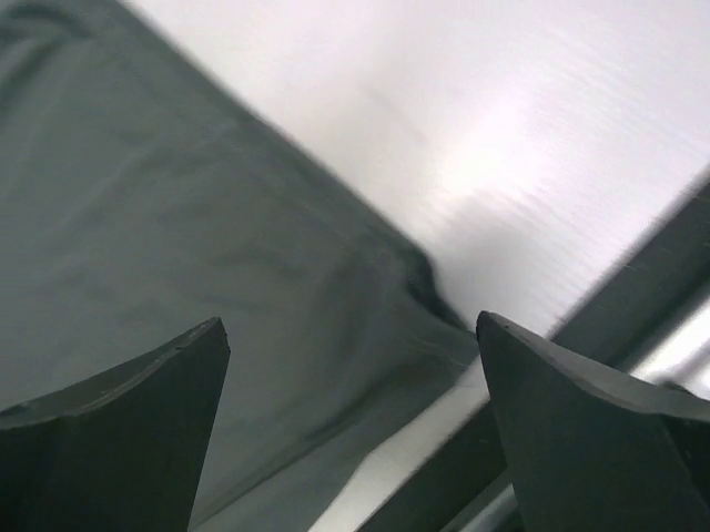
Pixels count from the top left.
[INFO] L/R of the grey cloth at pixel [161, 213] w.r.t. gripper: left
